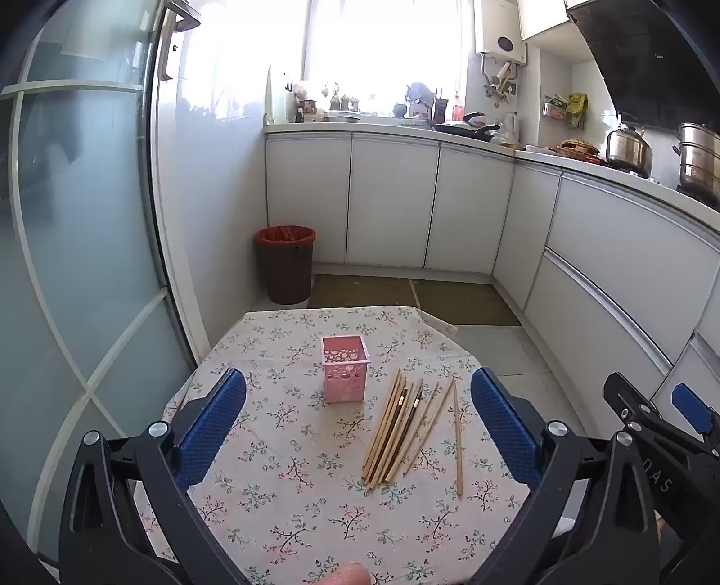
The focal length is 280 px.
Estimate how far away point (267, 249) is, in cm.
107.1
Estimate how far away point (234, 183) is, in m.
0.87
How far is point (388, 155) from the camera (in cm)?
112.2
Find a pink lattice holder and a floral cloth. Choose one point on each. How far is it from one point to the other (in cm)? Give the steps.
Pink lattice holder: pixel (351, 382), depth ~ 44.3 cm
Floral cloth: pixel (283, 496), depth ~ 30.5 cm
Offset across the image ~ 16.8 cm
Depth offset = 44.3 - 30.5 = 13.8 cm
Total distance = sqrt(offset across the image**2 + depth offset**2) = sqrt(16.8**2 + 13.8**2) = 21.7 cm
